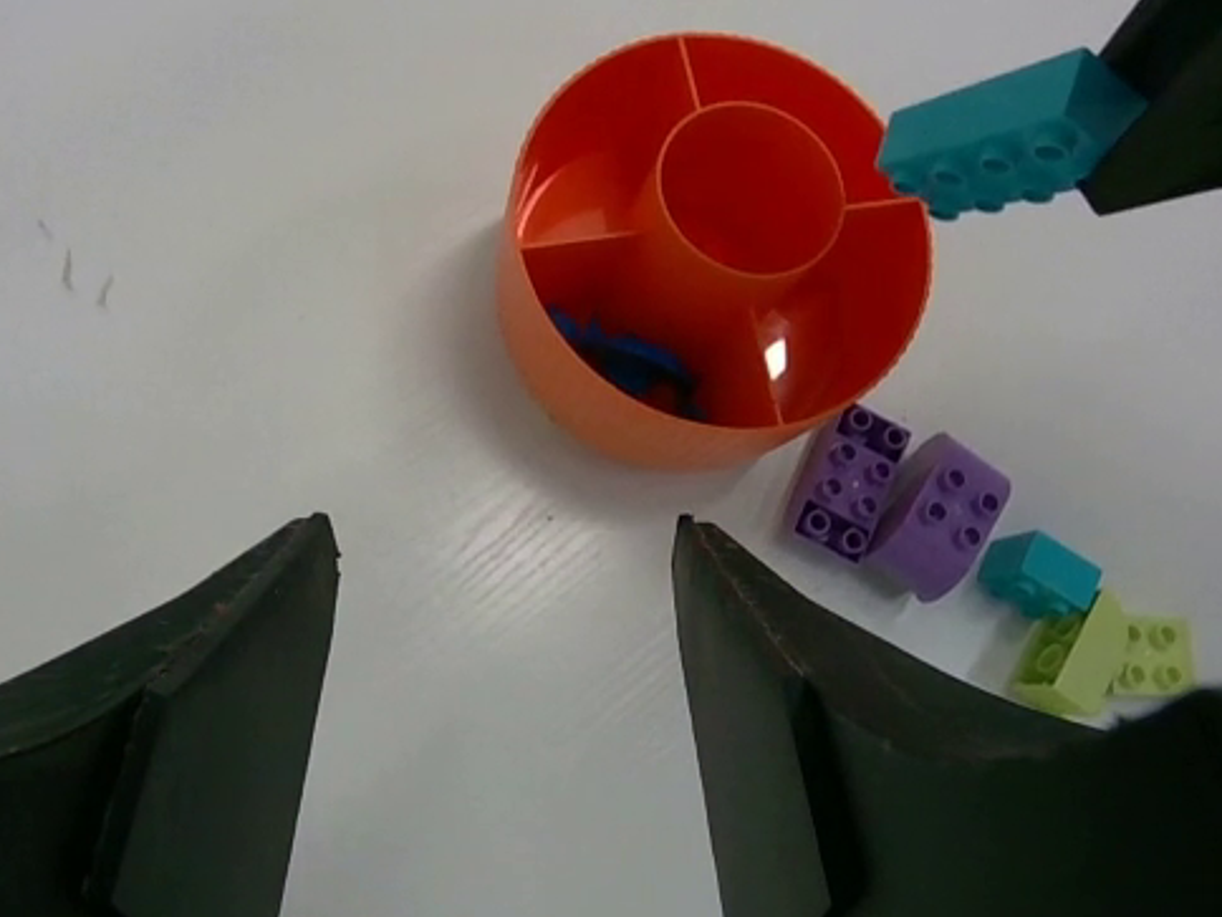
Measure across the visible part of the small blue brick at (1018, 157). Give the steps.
Physical size ≈ 3.3 cm
Edges: (993, 80), (1033, 200)
Size in pixels = sqrt((1033 - 993)^2 + (200 - 80)^2) = 126 px
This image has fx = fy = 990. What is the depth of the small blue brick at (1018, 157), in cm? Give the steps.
Distance from the camera = focal length * physical size / size in pixels = 990 * 3.3 / 126 = 25.9 cm
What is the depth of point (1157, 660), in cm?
39.8
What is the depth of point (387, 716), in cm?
36.7
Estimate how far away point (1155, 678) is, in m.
0.394
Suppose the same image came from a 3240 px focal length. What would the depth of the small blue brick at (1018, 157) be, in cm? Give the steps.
Distance from the camera = focal length * physical size / size in pixels = 3240 * 3.3 / 126 = 84.9 cm
